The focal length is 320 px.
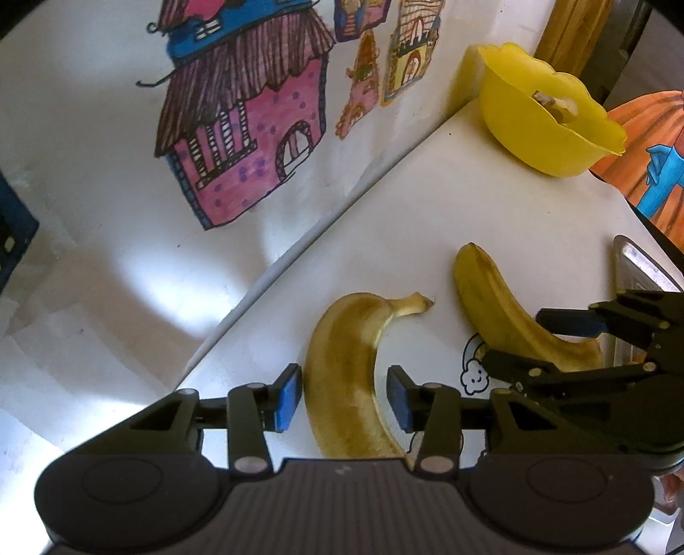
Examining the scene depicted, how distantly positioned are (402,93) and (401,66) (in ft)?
0.09

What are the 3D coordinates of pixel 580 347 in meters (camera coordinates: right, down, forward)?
(0.145, 0.032, 0.153)

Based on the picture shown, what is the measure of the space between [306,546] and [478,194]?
0.30 m

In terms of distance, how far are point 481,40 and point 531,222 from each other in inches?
9.83

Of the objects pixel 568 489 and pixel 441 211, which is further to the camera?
pixel 441 211

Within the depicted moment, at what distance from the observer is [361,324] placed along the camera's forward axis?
0.496 feet

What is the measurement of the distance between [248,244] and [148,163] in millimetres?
65

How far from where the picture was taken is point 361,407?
5.08 inches

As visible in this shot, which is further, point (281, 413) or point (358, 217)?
point (358, 217)

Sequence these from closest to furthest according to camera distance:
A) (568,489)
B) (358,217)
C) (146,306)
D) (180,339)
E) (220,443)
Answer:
(568,489)
(146,306)
(180,339)
(220,443)
(358,217)

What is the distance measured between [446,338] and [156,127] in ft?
0.62

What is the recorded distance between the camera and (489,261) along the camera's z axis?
19.4 centimetres

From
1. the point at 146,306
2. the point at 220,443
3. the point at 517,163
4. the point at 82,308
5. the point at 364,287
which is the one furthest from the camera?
the point at 517,163

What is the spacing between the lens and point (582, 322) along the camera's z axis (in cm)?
16.0

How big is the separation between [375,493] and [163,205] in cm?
9.8

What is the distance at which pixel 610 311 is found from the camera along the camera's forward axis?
14.4 cm

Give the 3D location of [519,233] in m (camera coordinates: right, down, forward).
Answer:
(0.161, -0.058, 0.255)

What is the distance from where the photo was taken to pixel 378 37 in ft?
0.40

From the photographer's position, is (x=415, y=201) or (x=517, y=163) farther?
(x=517, y=163)

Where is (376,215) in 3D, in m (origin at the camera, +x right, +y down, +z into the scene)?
(0.025, -0.062, 0.237)

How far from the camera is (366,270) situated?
0.21m

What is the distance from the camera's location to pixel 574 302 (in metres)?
0.23

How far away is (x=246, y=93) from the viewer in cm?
8.6
